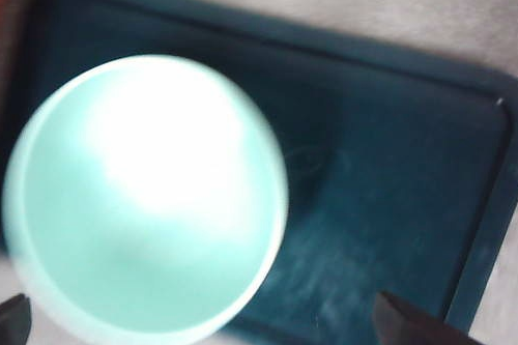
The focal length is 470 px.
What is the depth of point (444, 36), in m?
0.22
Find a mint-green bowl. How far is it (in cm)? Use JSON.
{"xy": [146, 192], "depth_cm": 24.7}
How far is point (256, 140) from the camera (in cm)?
18.8
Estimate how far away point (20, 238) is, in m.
0.21
